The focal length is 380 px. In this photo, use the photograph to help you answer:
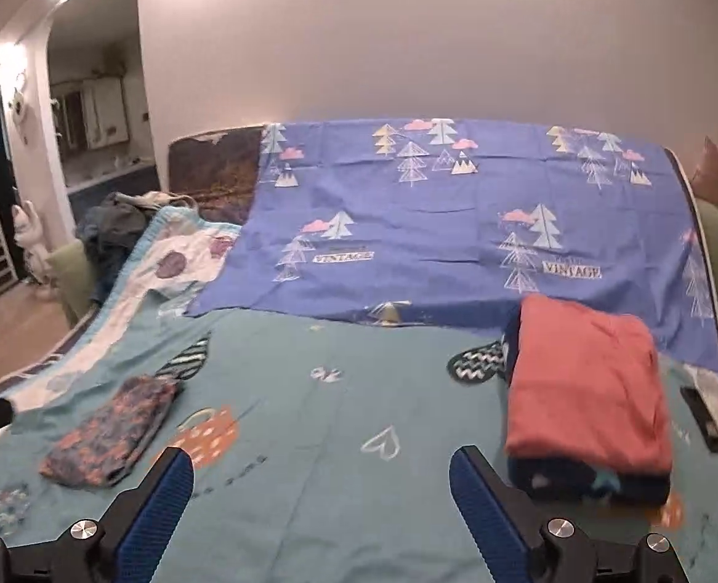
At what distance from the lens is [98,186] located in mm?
2524

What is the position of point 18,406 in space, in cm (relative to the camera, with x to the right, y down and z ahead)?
(-73.8, 21.8, 55.3)

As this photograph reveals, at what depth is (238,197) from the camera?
1303mm

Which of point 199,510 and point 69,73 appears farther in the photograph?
point 69,73

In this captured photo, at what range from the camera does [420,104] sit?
49.04 inches

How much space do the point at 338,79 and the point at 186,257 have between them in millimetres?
859

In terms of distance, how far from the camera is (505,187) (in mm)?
1020

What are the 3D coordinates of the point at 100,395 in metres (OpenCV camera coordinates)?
(-0.529, 0.198, 0.631)

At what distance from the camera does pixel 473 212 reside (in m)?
0.989

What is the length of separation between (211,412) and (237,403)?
40 mm

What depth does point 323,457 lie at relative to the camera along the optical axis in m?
0.370

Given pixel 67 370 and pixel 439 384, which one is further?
pixel 67 370

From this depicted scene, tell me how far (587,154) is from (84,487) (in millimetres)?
1493

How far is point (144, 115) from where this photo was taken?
288.2cm

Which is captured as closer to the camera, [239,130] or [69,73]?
[239,130]

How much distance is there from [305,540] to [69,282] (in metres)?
1.175

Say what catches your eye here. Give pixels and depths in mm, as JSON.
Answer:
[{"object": "folded flower-patterned garment", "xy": [114, 432], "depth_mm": 499}, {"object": "teal bedspread", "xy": [350, 562], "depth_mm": 257}, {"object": "purple sheet", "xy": [473, 223], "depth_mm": 964}, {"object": "folded coral garment", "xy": [587, 389], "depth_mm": 322}]

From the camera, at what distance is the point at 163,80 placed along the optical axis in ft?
4.820
